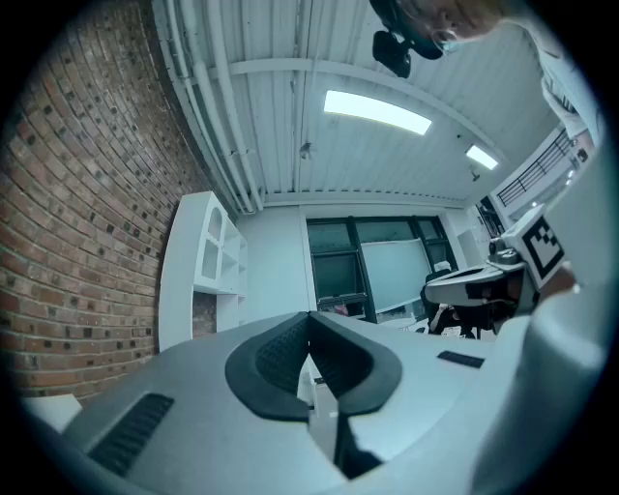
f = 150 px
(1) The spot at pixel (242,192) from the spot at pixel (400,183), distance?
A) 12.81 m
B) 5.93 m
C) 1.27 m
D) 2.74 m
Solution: D) 2.74 m
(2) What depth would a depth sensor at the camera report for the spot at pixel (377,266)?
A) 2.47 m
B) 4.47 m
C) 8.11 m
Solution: A) 2.47 m
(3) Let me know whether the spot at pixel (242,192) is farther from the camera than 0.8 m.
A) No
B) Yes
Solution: B) Yes
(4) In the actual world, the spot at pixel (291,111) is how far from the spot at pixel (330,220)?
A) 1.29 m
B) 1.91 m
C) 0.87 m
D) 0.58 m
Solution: B) 1.91 m
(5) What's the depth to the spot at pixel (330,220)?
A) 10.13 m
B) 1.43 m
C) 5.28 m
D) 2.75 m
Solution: D) 2.75 m
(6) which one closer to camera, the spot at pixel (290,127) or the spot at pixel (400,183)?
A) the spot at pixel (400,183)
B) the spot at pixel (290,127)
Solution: B) the spot at pixel (290,127)
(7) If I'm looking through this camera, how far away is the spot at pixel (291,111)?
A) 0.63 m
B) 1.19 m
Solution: B) 1.19 m
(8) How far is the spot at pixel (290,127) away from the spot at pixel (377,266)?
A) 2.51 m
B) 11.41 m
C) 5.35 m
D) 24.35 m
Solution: A) 2.51 m
